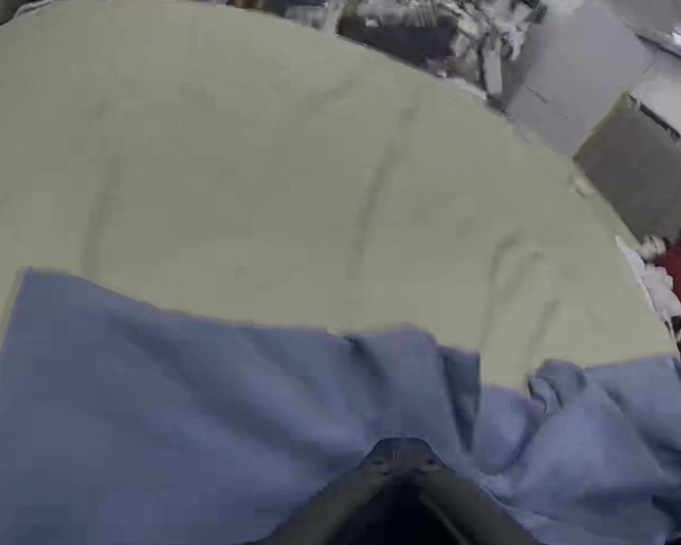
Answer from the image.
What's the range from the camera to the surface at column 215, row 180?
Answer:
around 21.6 centimeters
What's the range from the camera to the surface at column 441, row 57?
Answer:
around 195.3 centimeters
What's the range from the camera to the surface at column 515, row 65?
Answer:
around 256.9 centimeters
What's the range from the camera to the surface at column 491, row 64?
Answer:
around 201.6 centimeters
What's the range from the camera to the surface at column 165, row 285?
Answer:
around 15.5 centimeters
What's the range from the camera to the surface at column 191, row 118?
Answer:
around 25.8 centimeters
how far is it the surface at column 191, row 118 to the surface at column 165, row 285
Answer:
around 18.1 centimeters
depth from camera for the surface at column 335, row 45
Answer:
around 64.9 centimeters
